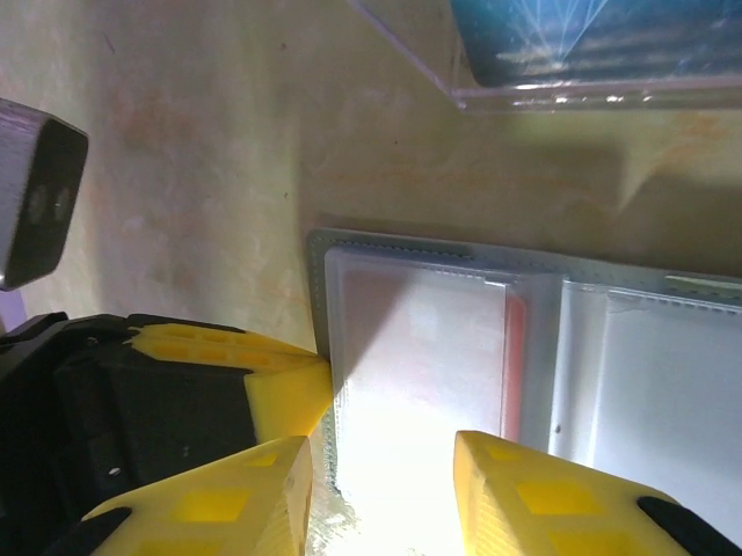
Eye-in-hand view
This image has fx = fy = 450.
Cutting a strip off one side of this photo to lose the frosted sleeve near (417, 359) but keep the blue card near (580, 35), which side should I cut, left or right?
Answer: left
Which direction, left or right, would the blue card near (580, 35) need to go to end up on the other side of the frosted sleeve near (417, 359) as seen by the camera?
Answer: left
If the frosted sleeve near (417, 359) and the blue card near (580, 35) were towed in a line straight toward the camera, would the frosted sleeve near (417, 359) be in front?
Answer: no
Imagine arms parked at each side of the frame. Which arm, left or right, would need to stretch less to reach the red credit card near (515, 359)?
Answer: right
